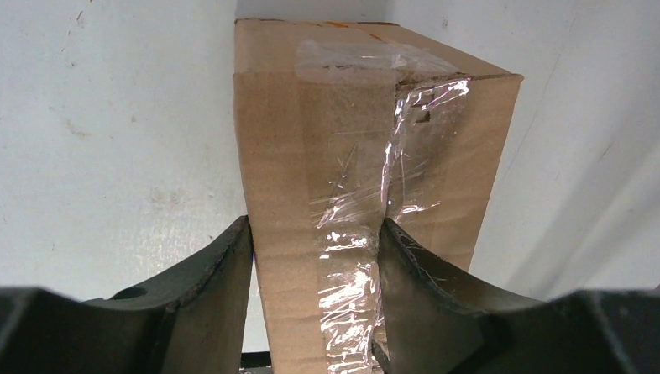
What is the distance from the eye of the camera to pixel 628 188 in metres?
0.406

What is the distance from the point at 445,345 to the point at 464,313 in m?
0.014

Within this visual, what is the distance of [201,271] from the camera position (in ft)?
0.296

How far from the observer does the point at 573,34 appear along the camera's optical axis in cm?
27.5

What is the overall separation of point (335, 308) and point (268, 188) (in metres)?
0.068

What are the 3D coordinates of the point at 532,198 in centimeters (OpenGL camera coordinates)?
(20.2, -1.2, -36.2)

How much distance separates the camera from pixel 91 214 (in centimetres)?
22.9

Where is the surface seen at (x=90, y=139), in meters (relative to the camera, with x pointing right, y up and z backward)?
(-0.140, 0.027, -0.205)

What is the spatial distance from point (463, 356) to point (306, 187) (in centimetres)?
7.5

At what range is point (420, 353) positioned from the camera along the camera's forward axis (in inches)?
3.54

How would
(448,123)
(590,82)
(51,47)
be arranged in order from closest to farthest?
(448,123)
(51,47)
(590,82)

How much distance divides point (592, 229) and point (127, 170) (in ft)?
1.592

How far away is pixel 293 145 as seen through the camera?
0.382 feet

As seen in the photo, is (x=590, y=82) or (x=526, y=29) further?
(x=590, y=82)

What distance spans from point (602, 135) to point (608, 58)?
0.081 metres

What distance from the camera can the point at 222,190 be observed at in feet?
0.819

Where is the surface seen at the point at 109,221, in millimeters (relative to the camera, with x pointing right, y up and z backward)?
(-146, -23, -235)

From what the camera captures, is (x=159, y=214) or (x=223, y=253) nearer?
(x=223, y=253)

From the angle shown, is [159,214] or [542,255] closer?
[159,214]

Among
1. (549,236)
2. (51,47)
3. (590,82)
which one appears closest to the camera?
(51,47)

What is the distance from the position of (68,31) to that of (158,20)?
0.043 metres

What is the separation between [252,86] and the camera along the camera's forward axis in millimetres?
105

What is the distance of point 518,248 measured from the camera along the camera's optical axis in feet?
1.311
